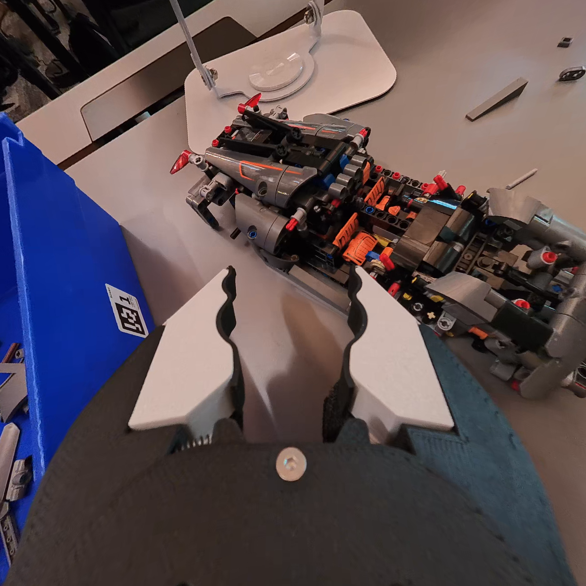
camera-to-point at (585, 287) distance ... 11.8 centimetres.
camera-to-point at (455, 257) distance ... 13.8 centimetres.
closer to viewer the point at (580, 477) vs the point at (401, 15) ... The point at (580, 477).
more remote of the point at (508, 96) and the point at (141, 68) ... The point at (141, 68).
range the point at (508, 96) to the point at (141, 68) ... 45.9 centimetres.
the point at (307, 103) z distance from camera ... 25.5 centimetres.
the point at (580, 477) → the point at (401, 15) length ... 43.7 centimetres.
